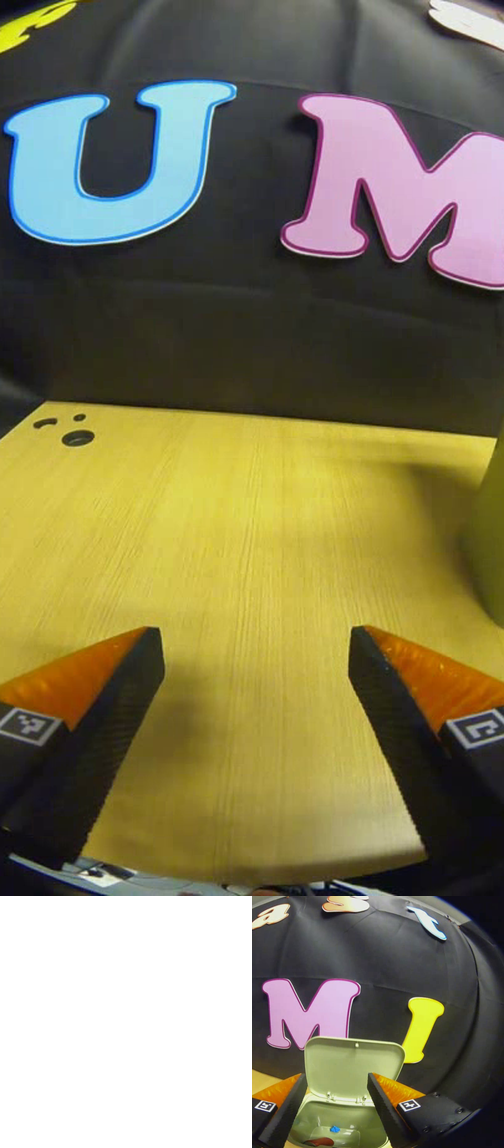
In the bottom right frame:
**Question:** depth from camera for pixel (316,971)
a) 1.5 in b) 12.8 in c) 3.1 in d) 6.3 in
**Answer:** b)

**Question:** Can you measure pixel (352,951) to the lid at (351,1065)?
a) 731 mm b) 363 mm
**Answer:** b)

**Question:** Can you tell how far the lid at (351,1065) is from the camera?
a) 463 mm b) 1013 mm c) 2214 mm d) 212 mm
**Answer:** d)

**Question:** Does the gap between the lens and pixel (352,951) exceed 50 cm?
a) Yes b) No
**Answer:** b)

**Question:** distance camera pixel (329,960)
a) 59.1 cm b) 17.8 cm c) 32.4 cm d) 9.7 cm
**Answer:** c)

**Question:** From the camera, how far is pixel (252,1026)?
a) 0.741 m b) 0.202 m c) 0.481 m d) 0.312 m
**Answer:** d)

